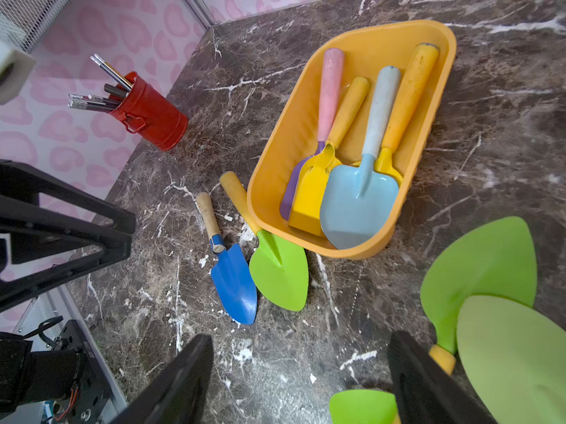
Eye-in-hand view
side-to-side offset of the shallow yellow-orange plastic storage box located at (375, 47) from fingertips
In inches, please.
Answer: 3.6 inches to the right
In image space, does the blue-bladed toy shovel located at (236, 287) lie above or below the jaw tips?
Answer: Above
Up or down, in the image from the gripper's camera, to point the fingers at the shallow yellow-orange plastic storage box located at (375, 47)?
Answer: Up
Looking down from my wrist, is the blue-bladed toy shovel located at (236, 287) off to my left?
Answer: Yes
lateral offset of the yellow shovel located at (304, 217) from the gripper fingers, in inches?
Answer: 0.3 inches to the right
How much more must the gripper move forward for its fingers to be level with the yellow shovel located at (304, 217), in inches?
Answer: 7.4 inches
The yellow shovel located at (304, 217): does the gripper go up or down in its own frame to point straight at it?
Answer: Down
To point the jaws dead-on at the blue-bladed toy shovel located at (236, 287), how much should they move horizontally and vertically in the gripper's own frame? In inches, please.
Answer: 3.1 inches to the left, 5.0 inches down
